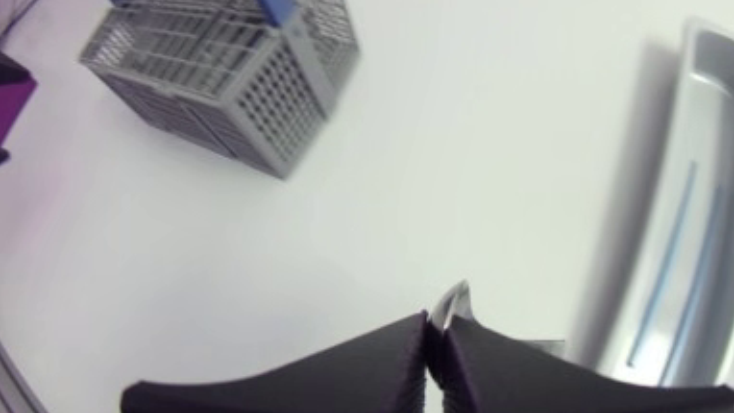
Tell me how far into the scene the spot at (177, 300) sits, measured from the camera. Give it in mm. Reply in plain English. The camera sees the spot at (177, 300) at a depth of 348 millimeters.
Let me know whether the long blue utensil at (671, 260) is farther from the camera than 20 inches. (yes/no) no
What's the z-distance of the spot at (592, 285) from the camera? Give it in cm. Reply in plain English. Measured from the camera, the spot at (592, 285) is 27.5 centimeters away.
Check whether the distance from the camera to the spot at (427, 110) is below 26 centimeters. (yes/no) no
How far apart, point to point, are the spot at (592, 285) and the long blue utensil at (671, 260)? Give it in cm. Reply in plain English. From the spot at (592, 285) to the long blue utensil at (671, 260) it is 6.7 centimeters.
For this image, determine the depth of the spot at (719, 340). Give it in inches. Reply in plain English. Relative to the camera, the spot at (719, 340) sits at a depth of 8.3 inches.
